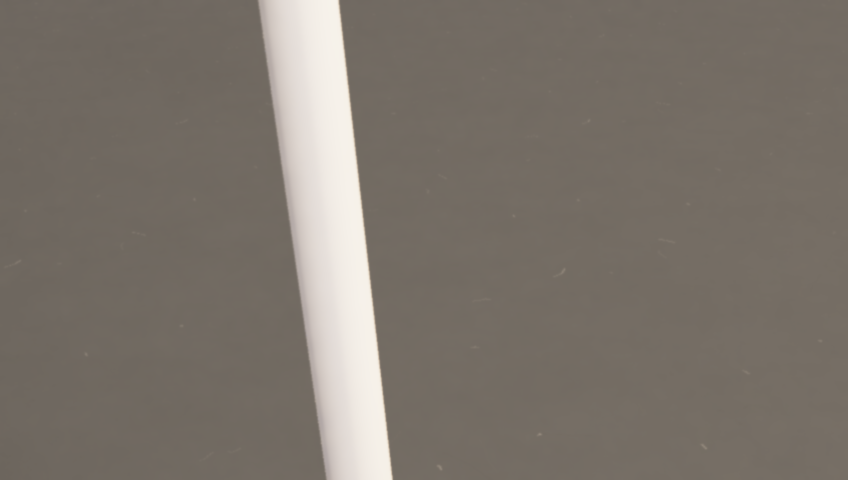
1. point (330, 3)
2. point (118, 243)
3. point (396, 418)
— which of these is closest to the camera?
point (330, 3)

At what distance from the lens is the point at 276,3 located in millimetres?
208

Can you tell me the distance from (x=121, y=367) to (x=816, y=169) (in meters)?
0.594

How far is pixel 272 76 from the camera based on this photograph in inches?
8.51

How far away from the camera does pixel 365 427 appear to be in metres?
0.248

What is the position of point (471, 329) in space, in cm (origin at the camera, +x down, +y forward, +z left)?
(5.4, 86.0, -2.9)

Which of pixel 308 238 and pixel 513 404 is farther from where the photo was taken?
pixel 513 404

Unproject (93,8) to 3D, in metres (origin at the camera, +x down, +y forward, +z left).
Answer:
(-0.322, 1.975, 0.460)

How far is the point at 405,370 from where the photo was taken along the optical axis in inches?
31.84

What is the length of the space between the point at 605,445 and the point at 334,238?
50.9cm

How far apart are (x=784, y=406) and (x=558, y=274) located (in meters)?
0.228

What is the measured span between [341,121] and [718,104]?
116.4 cm

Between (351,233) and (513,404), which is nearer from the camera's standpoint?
(351,233)

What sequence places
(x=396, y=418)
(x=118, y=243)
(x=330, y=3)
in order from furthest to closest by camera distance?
(x=118, y=243), (x=396, y=418), (x=330, y=3)

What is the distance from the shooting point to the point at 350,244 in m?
0.230

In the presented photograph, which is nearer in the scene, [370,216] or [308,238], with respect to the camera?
[308,238]

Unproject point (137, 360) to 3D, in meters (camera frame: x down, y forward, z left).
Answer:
(0.071, 0.837, 0.169)

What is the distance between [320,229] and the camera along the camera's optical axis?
22.7 cm

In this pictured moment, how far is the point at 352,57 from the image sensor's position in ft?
5.263

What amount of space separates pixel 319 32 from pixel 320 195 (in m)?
0.027

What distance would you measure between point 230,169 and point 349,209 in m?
0.990

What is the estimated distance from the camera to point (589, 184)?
112.3 cm

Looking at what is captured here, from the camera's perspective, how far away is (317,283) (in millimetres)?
232
